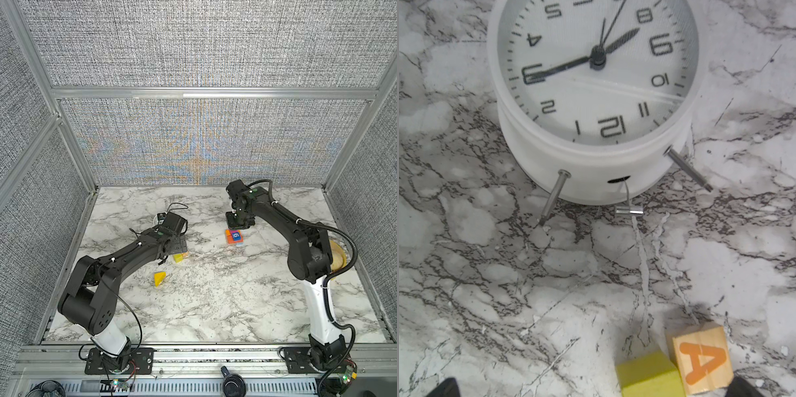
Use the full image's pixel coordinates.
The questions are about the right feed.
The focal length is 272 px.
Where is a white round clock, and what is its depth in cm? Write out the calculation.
Position in the image: (594, 86)
Endpoints: (497, 102), (696, 102)
Size in pixels = 696 - 497 = 199 px
Real size ≈ 8.7 cm
Distance = focal length · real size / size in pixels = 272 · 8.7 / 199 = 11.9 cm
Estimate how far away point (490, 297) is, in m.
0.164
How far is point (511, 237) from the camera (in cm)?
16.8
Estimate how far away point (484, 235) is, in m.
0.167
